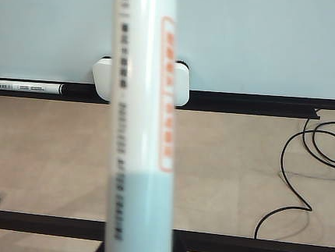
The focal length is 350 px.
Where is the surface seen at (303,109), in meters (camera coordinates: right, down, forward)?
(0.177, -0.021, 0.455)

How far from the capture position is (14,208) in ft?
3.97

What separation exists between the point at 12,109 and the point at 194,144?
0.87 meters

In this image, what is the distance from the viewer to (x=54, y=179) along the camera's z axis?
1291 mm

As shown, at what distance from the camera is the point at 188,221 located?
1.11 metres

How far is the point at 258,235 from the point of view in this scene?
105.1cm

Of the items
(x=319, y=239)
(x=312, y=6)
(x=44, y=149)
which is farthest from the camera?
(x=44, y=149)

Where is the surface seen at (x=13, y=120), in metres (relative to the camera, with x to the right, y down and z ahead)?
(-0.671, -0.025, 1.577)

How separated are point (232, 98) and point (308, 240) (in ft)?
2.41

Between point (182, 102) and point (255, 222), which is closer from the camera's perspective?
point (182, 102)

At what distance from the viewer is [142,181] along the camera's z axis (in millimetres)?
77

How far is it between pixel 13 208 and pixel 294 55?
3.558 ft

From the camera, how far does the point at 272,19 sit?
39.9 cm

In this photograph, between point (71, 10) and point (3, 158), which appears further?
point (3, 158)

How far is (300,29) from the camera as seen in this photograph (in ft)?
1.31

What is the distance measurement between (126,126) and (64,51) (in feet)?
1.45

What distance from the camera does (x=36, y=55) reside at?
19.66 inches
